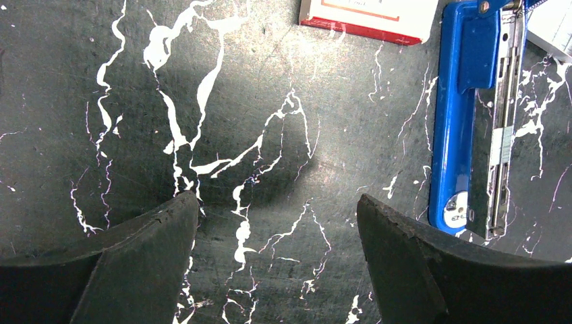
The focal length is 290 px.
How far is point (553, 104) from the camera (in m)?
0.207
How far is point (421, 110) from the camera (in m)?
0.183
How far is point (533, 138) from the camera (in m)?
0.213
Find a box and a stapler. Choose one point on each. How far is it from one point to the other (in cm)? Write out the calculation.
Box: at (392, 20), depth ≈ 14.5 cm
Stapler: at (483, 25), depth ≈ 15.1 cm
Gap across the image ≈ 5.0 cm
Depth gap = 15.1 - 14.5 = 0.6 cm
Distance = √(gap across the image² + depth gap²) = √(5.0² + 0.6²) = 5.0 cm
